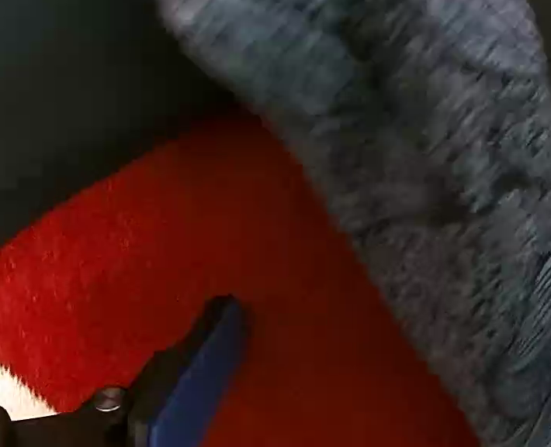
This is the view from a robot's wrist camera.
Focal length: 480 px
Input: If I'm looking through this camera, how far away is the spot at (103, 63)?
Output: 133mm.
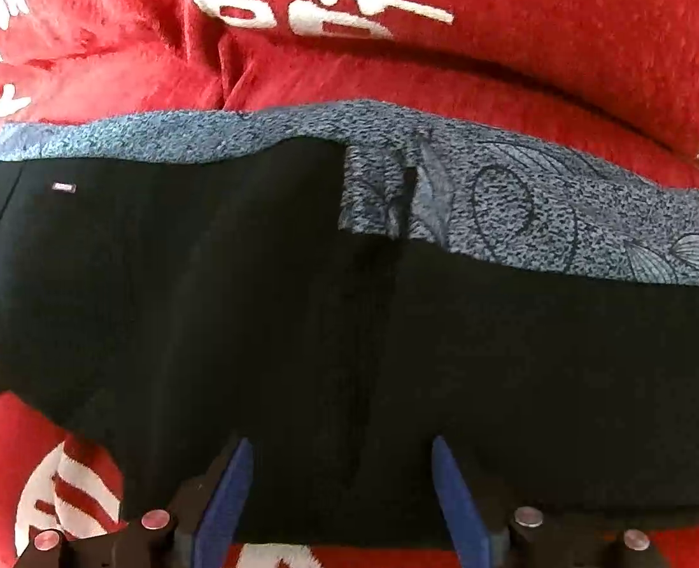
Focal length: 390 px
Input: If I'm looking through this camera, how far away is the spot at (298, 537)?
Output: 119mm.
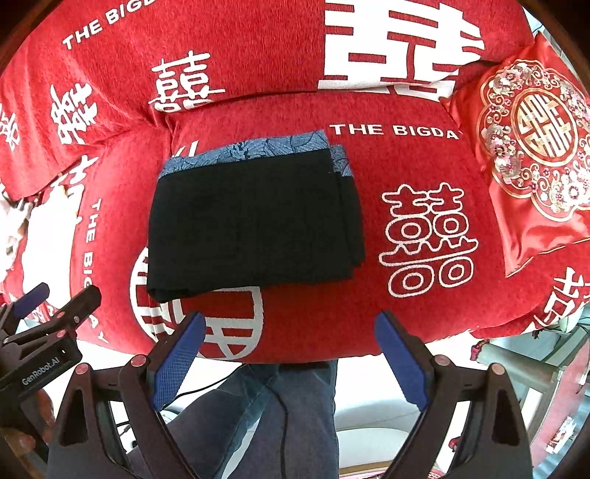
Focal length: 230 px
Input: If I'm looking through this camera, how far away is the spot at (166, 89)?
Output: 337mm.
